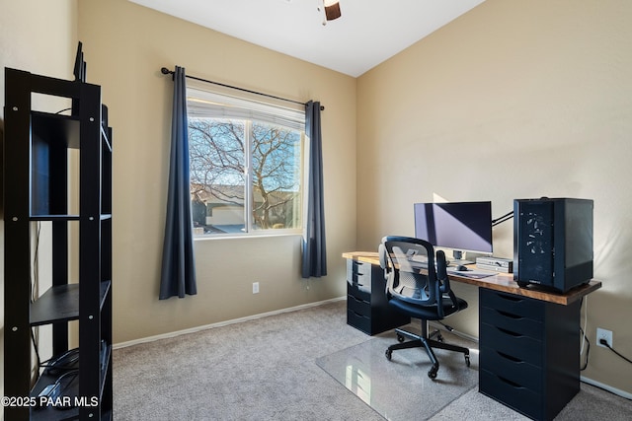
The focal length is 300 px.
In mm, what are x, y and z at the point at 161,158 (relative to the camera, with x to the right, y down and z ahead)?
(-1381, -468, 2660)

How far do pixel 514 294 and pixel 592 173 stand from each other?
3.33 feet

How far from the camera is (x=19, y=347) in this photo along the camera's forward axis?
89 centimetres

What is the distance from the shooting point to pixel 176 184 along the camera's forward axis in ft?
8.54

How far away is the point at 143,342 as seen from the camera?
8.45 feet

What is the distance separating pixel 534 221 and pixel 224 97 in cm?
276

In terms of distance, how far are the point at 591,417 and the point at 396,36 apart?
329cm

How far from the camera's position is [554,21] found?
2.11 metres

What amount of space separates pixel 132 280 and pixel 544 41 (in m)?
3.73

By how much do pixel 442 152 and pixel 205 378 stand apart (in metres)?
2.75

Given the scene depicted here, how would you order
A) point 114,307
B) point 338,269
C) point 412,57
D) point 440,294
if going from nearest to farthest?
1. point 440,294
2. point 114,307
3. point 412,57
4. point 338,269

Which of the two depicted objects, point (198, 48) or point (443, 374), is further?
point (198, 48)

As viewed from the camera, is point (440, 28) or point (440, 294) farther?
point (440, 28)

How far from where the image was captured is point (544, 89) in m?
2.17

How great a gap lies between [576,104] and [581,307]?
1.37 meters

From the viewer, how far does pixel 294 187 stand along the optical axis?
140 inches

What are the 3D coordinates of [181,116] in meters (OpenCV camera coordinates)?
(-1.19, -0.83, 2.62)

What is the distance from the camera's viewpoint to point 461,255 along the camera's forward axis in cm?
260

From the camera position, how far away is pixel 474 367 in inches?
85.8

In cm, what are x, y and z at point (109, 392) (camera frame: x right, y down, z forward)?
(-100, 88, 144)

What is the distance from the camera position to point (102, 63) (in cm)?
241

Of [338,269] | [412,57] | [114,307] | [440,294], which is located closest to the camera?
[440,294]
